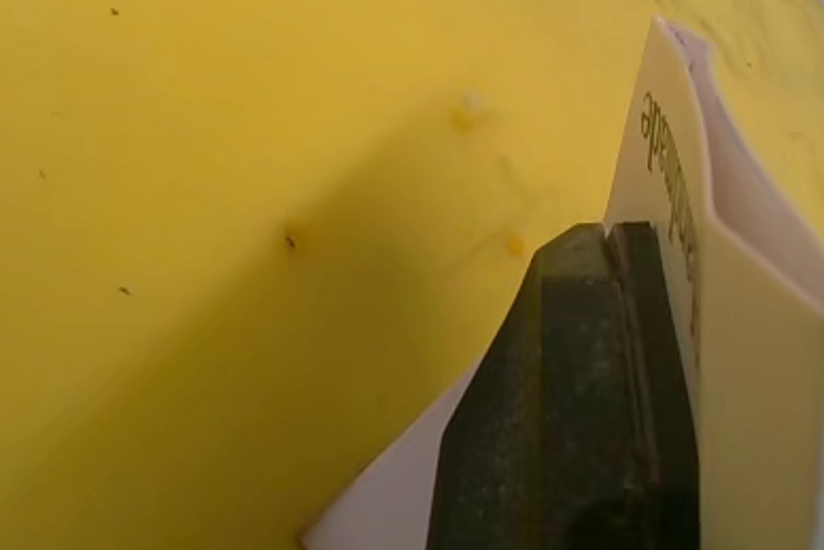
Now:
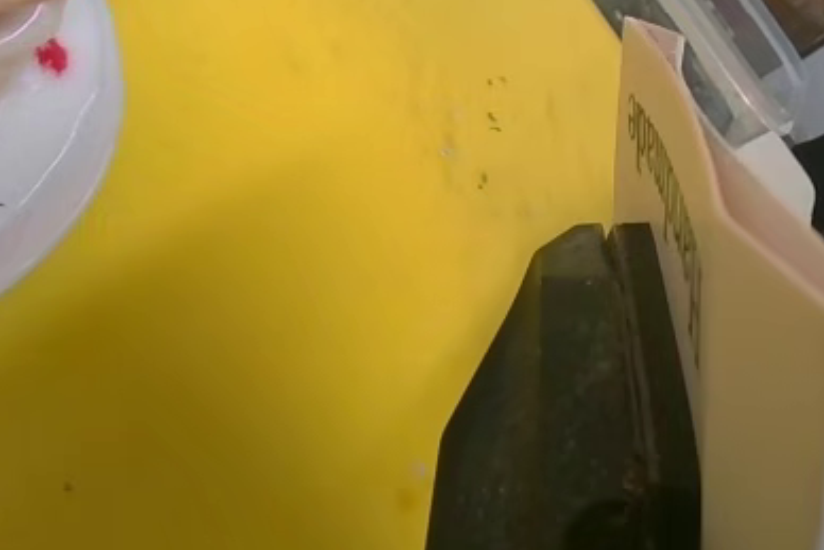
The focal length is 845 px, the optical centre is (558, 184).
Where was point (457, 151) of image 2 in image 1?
out of view
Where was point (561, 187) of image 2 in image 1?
out of view
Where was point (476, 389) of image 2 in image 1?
on the gripper
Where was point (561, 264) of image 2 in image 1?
on the gripper
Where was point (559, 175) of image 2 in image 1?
out of view
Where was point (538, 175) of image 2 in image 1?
out of view
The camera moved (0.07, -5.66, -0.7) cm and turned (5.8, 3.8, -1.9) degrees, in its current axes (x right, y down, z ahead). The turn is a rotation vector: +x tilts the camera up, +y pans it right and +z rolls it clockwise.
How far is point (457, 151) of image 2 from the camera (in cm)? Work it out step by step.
In image 1: out of view, so can't triangulate
Depth: about 23.6 cm
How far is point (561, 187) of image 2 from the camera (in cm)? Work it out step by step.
In image 1: out of view, so can't triangulate
Depth: about 27.2 cm
